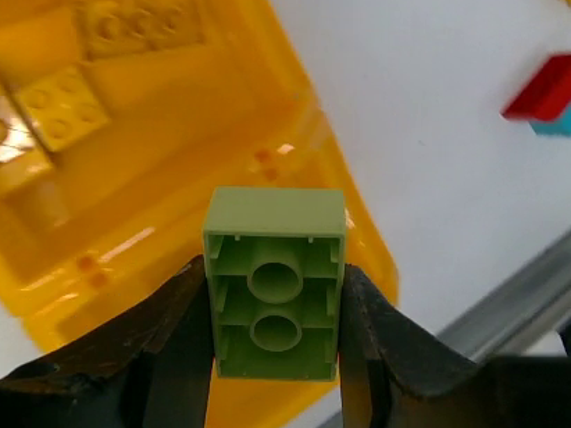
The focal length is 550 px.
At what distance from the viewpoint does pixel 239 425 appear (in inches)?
10.87

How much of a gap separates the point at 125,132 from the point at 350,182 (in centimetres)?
12.8

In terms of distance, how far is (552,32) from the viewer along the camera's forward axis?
1.304 ft

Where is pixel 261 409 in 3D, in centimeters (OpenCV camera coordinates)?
(-1.2, 10.0, 27.9)

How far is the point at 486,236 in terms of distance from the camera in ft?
1.340

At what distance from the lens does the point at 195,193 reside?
238mm

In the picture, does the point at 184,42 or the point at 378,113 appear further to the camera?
the point at 378,113

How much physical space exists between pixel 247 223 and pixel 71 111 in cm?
17.8

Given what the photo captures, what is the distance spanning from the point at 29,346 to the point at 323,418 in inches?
7.84

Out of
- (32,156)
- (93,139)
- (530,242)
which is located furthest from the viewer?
(530,242)

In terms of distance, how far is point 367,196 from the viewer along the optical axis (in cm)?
36.2

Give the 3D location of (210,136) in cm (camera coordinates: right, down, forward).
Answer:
(-4.2, -4.3, 30.9)

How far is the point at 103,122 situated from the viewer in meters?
0.272

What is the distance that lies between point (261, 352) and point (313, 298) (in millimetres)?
20

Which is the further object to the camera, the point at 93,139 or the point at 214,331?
the point at 93,139

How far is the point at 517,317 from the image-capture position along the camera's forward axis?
0.442 meters

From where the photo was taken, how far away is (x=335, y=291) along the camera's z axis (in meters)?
0.131

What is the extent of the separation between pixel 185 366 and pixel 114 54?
0.209 meters

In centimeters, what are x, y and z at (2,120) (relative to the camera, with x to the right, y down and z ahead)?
(-13.1, -4.3, 25.4)

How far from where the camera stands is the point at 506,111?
1.281 feet

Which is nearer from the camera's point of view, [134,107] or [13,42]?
[13,42]

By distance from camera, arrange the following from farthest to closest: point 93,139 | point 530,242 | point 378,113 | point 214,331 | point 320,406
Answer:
point 530,242
point 320,406
point 378,113
point 93,139
point 214,331

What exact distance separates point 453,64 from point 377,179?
9.6cm
